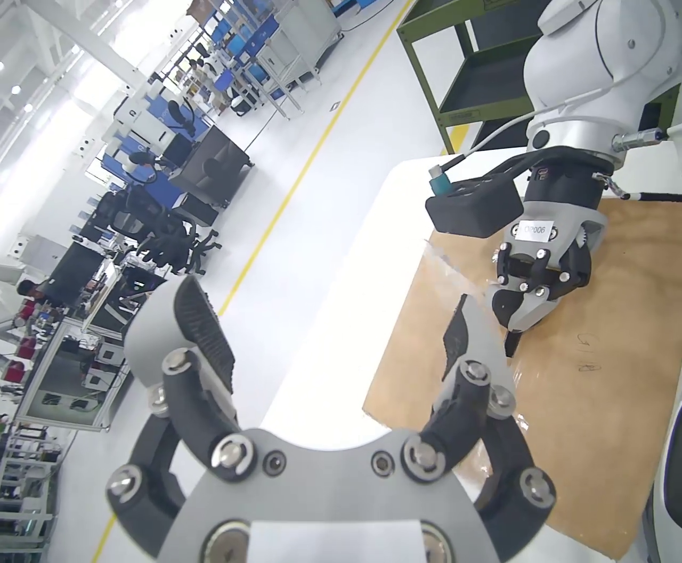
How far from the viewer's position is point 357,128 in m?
2.266

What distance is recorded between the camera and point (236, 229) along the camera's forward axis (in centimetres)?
292.5

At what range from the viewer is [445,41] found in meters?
2.125

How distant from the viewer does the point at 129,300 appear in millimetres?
2859

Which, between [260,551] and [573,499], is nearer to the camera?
[260,551]

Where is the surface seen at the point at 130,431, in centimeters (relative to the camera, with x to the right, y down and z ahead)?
(-199.8, 144.2, 238.6)

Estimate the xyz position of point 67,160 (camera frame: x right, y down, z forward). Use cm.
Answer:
(-480.0, -226.5, 423.4)

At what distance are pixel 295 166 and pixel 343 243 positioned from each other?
4.751 feet

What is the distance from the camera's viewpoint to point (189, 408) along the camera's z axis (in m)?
0.065

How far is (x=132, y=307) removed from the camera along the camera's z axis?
9.169 ft

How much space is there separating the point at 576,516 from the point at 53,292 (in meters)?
3.889

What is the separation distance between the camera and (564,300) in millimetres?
227

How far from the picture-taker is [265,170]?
3.177 meters

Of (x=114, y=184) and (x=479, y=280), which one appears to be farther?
(x=114, y=184)

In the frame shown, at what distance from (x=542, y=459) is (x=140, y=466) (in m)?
0.271

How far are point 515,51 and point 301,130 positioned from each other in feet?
8.573

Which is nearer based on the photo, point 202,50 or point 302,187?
point 302,187

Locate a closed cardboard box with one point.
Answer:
(587, 330)

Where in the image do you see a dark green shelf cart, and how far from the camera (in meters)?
(469,69), 0.963 meters
